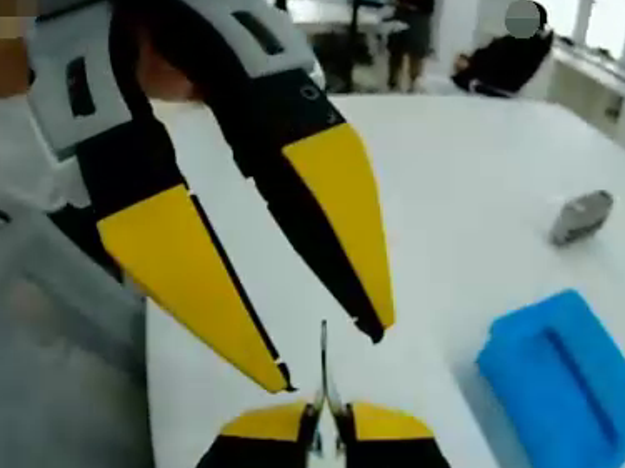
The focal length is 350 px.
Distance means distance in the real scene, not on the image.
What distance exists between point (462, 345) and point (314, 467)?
6.80 inches

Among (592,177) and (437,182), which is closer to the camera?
(437,182)

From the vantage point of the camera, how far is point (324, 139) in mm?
92

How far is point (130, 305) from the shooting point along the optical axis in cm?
30.8

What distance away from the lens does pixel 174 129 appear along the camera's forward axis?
1.994ft

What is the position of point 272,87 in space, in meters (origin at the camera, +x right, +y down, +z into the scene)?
(-0.011, -0.039, 0.088)

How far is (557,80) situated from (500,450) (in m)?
3.210

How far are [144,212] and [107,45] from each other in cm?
4.9

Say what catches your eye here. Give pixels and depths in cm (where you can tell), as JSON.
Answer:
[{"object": "thin metal tweezers", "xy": [324, 362]}, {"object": "blue container", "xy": [569, 390], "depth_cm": 24.7}]

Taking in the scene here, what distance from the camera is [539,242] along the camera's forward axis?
404mm

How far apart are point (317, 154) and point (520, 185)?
539 mm

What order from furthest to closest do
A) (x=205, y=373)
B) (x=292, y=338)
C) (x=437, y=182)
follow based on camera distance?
(x=437, y=182)
(x=292, y=338)
(x=205, y=373)

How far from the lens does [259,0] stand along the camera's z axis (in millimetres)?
94

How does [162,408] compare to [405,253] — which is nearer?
[162,408]

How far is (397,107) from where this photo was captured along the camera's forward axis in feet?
2.317

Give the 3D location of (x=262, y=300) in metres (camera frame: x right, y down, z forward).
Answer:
(-0.048, 0.064, 0.333)

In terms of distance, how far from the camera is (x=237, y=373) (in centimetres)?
27.3

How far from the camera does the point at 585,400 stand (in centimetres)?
23.5
